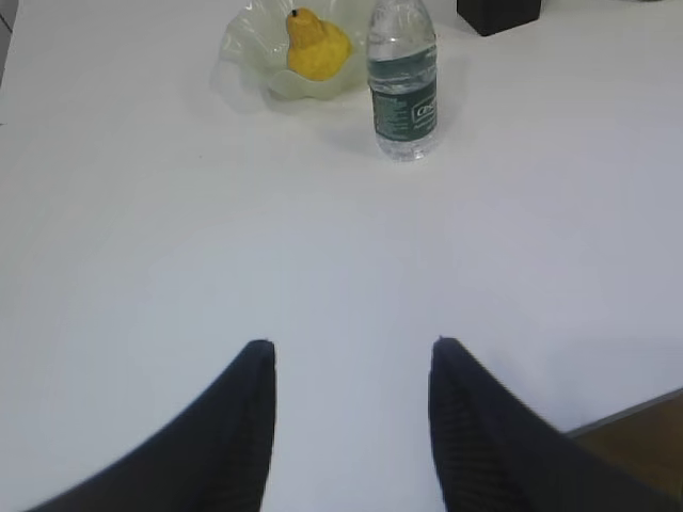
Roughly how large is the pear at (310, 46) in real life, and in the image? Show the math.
Real size ≈ 6.7 cm
Opposite edges: (288, 33), (343, 65)
Size in the image = √((343 - 288)² + (65 - 33)²) = 64 px
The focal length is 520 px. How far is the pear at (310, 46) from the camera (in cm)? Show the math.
Depth = focal length × real size / size in the image = 520 × 6.7 / 64 = 54.4 cm
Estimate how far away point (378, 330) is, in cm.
39.8
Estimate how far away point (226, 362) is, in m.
0.404
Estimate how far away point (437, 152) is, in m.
0.510
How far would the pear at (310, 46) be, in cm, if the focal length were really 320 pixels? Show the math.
Depth = focal length × real size / size in the image = 320 × 6.7 / 64 = 33.5 cm
